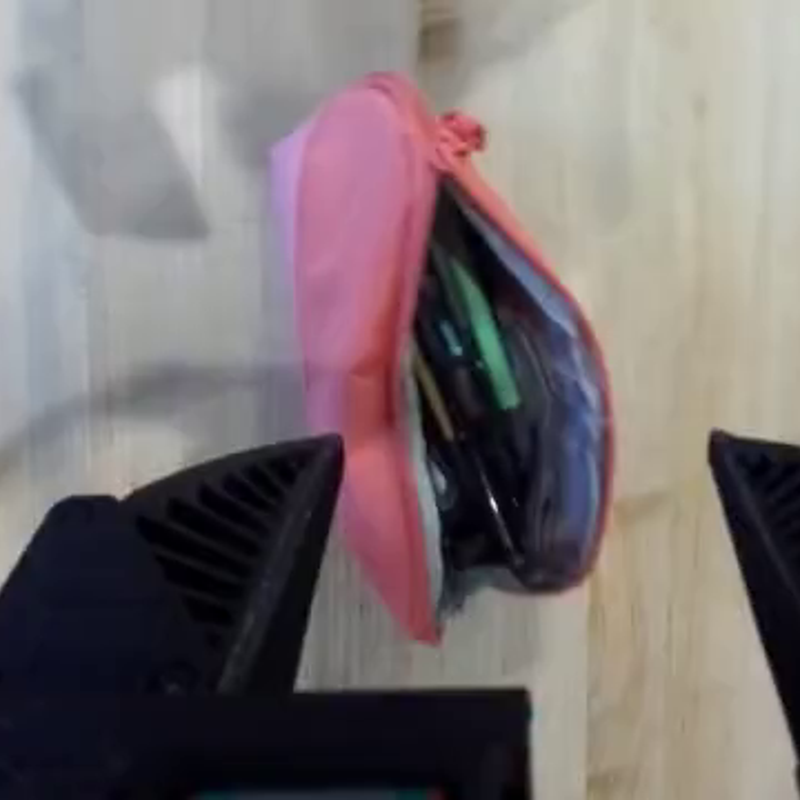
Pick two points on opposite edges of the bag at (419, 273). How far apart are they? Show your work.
Actual span ≈ 21.9 cm
Opposite edges: (360, 83), (518, 590)
Span in pixels = √((518 − 360)² + (590 − 83)²) = 531 px
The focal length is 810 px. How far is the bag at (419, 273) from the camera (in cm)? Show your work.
Depth = focal length × actual span ÷ span in pixels = 810 × 21.9 ÷ 531 = 33.4 cm
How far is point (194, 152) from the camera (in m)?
0.346
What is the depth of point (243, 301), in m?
0.357
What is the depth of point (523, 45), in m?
0.384
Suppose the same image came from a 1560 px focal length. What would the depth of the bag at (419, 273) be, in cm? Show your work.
Depth = focal length × actual span ÷ span in pixels = 1560 × 21.9 ÷ 531 = 64.3 cm
